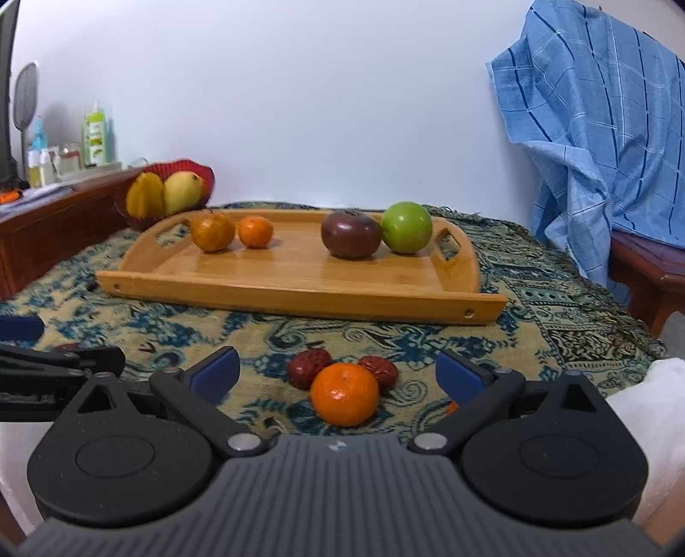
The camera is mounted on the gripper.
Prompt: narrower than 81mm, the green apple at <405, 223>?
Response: Yes.

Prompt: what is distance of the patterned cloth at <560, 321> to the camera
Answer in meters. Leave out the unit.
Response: 0.243

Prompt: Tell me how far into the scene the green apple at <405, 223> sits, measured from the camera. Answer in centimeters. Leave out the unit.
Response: 33.1

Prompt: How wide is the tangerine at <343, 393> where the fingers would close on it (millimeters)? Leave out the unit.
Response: 37

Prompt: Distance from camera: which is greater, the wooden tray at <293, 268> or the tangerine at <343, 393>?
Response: wooden tray

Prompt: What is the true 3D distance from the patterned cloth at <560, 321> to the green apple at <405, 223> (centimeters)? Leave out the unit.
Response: 18.9

